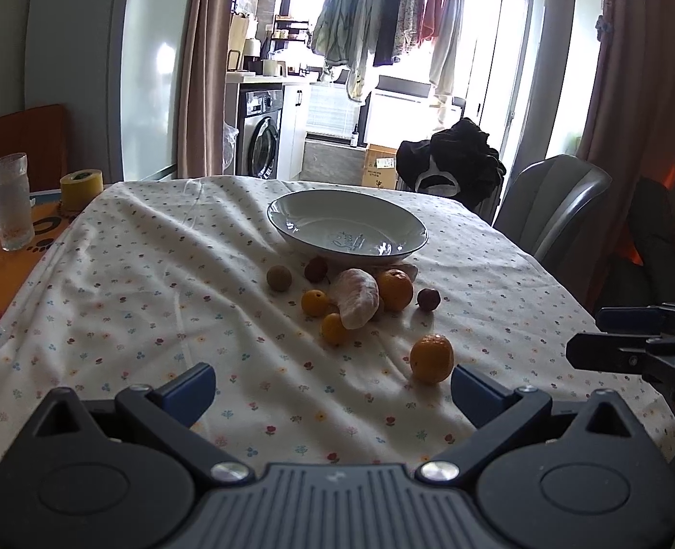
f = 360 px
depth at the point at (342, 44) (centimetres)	189
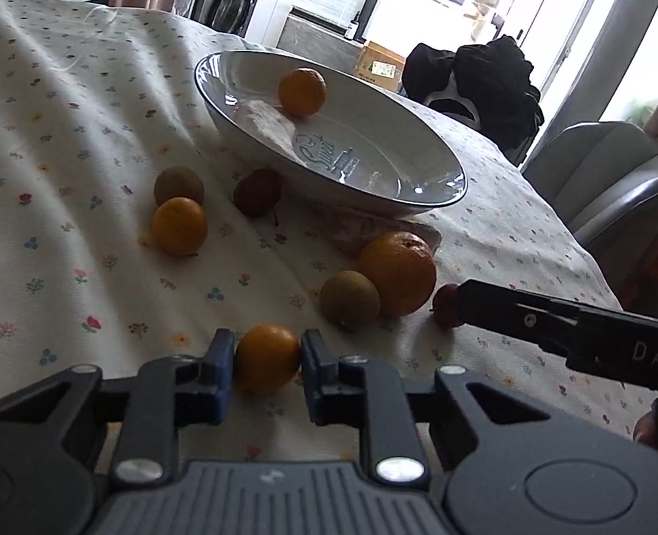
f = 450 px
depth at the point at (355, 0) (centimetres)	244
